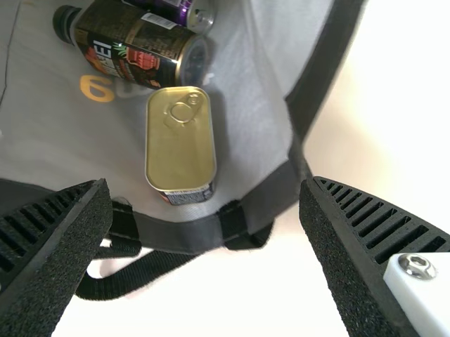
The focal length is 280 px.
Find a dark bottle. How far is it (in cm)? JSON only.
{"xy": [133, 45], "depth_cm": 25.6}
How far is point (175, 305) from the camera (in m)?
0.230
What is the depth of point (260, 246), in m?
0.230
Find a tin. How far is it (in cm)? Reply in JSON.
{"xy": [181, 140], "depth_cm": 23.3}
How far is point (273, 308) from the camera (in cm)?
22.6
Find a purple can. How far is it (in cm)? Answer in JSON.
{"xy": [190, 10], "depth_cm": 28.0}
